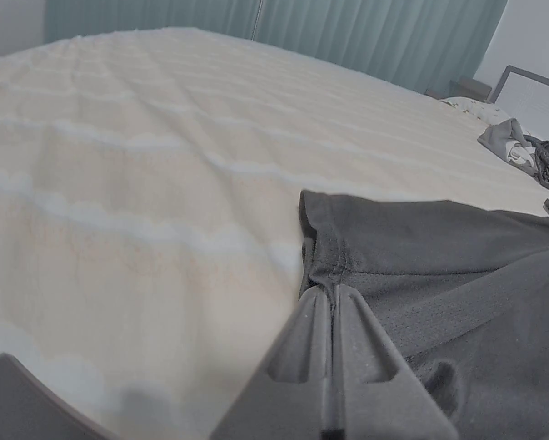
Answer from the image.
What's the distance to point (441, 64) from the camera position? approx. 114.7 cm
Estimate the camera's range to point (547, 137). approx. 71.4 cm
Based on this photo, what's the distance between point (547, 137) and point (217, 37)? approx. 183.2 cm
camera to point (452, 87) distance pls approx. 125.5 cm
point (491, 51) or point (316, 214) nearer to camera point (316, 214)
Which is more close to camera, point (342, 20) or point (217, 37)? point (217, 37)
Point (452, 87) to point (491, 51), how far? approx. 45.3 cm
